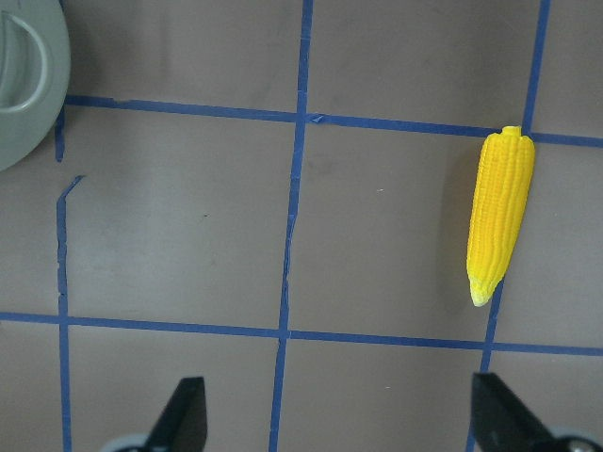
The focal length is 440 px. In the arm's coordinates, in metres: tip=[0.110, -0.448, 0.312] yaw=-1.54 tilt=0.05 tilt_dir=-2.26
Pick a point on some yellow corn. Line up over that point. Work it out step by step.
Yellow corn: at (505, 169)
Where the gripper would land: (306, 241)
Gap right in the image ≈ 0.191 m
Gap up in the image ≈ 0.075 m
Image right, in the arm's axes = (cos(yaw), sin(yaw)) = (cos(-1.54), sin(-1.54)) = (0.031, -1.000)
Image up, in the arm's axes = (-sin(yaw), cos(yaw)) = (1.000, 0.031)
Move = gap right × image right + gap up × image up = 0.191 × (0.031, -1.000) + 0.075 × (1.000, 0.031) = (0.081, -0.189) m
New position = tip + move = (0.110, -0.448) + (0.081, -0.189) = (0.191, -0.637) m
Length of the move = √(0.081² + (-0.189)²) = 0.206 m
Lined up to begin with (within 0.02 m)? 0.206 ≥ 0.02, so no
